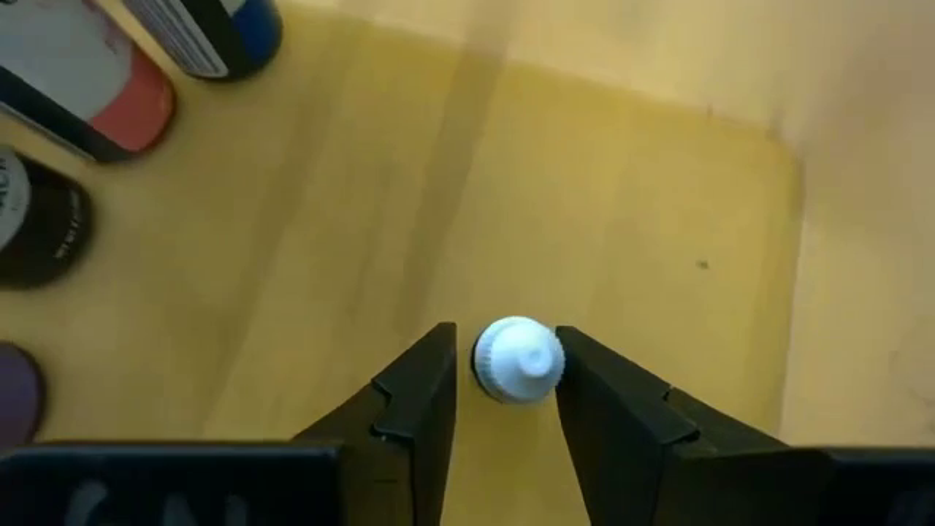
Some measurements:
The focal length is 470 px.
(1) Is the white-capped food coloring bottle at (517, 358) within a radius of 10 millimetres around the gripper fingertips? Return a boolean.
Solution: False
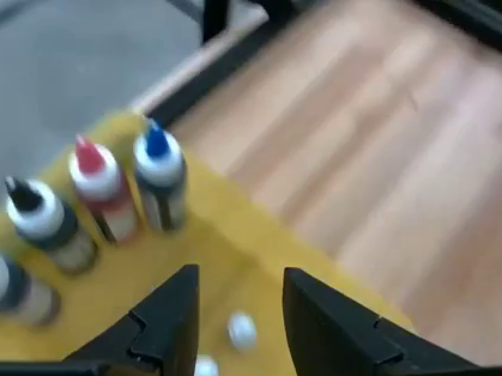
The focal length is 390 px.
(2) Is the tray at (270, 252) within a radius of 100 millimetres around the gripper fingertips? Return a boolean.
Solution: False
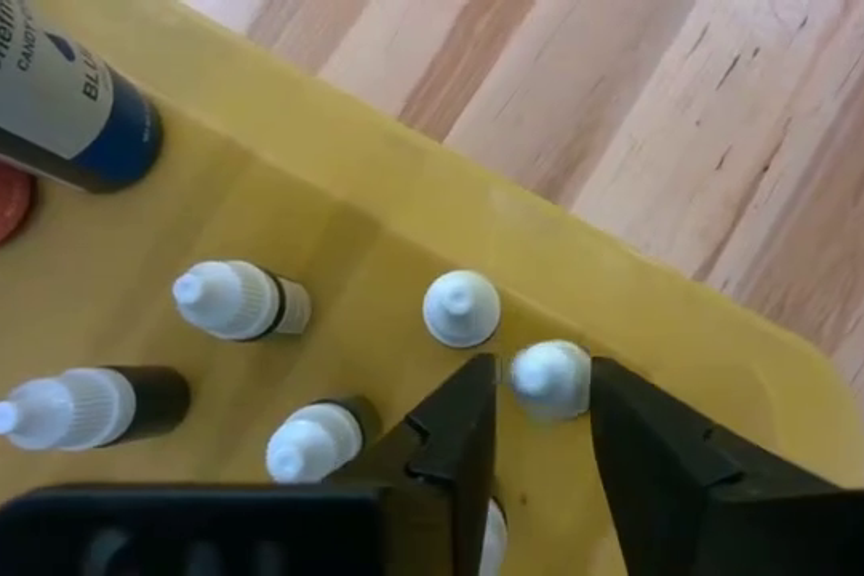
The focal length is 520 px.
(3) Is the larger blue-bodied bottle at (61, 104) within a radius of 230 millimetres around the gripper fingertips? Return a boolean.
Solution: True
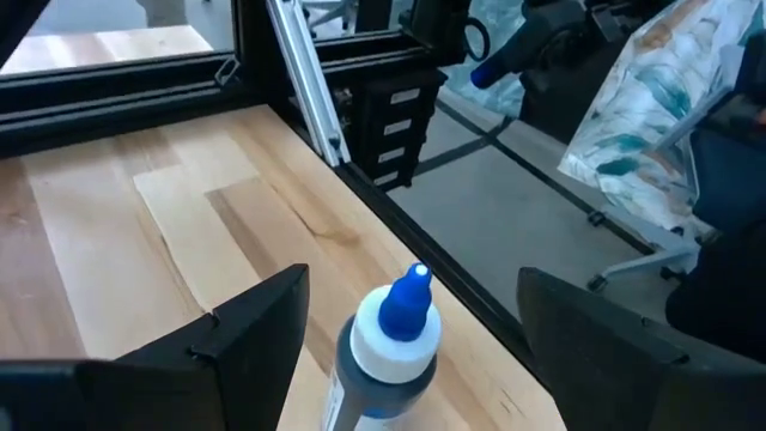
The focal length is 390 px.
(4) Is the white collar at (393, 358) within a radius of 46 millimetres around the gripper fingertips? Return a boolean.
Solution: True
